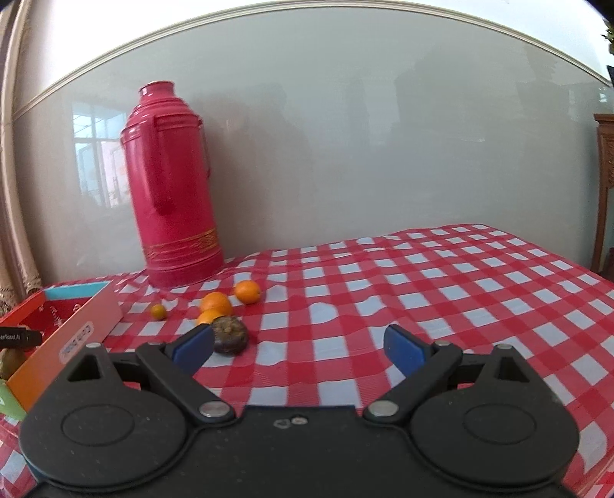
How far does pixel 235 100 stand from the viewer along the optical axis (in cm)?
50.3

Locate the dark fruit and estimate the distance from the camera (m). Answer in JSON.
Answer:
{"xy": [229, 335], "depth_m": 0.257}

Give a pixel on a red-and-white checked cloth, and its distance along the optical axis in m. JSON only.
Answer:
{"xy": [422, 291], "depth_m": 0.331}

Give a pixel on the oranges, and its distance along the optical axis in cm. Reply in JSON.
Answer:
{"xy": [217, 303], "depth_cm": 31.6}

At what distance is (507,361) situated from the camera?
0.236 ft

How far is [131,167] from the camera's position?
1.314ft

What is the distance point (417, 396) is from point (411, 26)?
2.380ft

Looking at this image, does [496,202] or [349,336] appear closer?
[349,336]

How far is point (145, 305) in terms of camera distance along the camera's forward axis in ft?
1.279

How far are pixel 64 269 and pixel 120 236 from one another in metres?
0.242

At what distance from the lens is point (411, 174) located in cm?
55.8

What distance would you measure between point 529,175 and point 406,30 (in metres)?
0.483

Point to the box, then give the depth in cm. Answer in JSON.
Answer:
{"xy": [90, 326], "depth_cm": 27.5}

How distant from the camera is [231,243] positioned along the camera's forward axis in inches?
23.21

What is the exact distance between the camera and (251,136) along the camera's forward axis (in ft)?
1.733

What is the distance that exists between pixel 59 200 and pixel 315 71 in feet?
2.302

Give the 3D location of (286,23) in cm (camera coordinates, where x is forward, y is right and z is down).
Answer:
(45.0, -3.0, -50.4)

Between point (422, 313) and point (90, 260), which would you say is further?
point (90, 260)

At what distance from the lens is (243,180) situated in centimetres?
55.4

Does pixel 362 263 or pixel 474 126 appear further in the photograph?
pixel 474 126

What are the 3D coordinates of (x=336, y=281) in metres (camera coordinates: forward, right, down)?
(0.397, 0.050, 0.030)
